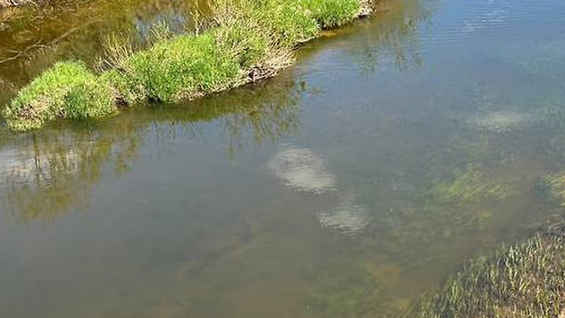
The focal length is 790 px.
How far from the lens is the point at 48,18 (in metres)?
29.7

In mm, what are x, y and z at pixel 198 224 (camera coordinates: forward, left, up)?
(15744, 1637, -1288)

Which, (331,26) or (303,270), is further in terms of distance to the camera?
(331,26)

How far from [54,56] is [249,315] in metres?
15.5

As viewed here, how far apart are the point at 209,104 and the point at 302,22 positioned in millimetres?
5634

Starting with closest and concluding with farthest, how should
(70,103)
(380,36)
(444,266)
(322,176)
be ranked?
(444,266) < (322,176) < (70,103) < (380,36)

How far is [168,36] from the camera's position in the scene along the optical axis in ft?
81.9

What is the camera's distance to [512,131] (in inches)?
720

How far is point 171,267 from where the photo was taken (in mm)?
14498

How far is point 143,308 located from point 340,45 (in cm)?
1384

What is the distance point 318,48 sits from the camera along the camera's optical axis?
81.8 ft

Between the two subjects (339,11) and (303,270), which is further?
(339,11)

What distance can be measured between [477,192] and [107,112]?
9.78 metres

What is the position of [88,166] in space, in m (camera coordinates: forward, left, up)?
(18.38, 4.39, -0.16)

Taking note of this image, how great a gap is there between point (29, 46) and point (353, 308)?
18.1 m

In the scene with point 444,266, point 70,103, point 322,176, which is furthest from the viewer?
point 70,103

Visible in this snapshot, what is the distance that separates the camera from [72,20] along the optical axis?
29.4 m

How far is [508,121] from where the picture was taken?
61.7 ft

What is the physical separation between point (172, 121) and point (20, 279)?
6.77 m

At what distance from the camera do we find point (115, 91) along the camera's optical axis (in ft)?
68.6

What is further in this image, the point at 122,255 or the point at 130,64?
the point at 130,64

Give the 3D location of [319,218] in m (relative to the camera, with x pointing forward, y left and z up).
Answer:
(15.55, -0.75, -1.17)

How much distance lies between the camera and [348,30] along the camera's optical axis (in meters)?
26.4
